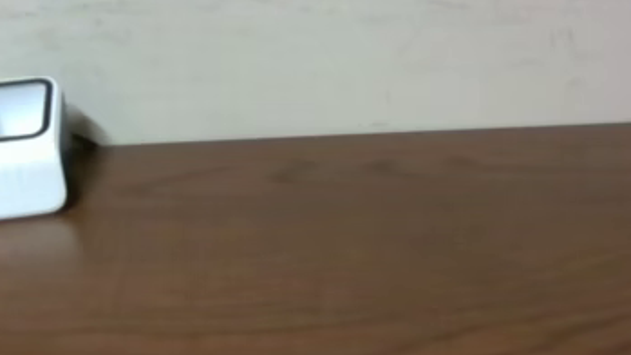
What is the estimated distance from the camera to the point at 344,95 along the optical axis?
59.7 centimetres

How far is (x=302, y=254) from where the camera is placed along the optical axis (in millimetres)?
419

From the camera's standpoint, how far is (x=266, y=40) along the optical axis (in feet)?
1.861

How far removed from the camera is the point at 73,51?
0.554m

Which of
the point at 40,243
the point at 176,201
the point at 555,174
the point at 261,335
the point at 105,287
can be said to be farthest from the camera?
the point at 555,174

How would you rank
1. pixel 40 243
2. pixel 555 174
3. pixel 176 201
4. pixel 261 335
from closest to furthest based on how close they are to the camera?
1. pixel 261 335
2. pixel 40 243
3. pixel 176 201
4. pixel 555 174

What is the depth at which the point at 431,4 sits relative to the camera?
56.7cm

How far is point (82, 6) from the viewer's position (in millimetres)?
536

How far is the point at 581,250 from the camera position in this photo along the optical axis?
1.385 ft

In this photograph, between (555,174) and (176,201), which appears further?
(555,174)

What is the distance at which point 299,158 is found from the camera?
561 millimetres

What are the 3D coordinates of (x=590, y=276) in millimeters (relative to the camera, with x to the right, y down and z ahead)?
(177, 65, 396)

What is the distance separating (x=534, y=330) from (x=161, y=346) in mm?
218

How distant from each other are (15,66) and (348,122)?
0.334m

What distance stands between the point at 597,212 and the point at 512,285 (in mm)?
128

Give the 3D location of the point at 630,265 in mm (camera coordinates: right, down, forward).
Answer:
(206, 59, 407)

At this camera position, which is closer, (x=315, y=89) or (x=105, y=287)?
(x=105, y=287)

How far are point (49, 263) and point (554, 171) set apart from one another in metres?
0.423

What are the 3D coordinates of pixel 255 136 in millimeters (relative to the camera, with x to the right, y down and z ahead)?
(-63, -41, 608)

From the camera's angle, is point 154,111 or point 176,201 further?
point 154,111

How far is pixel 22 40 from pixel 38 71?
32mm

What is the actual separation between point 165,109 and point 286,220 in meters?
0.206

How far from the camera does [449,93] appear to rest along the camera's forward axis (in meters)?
0.606
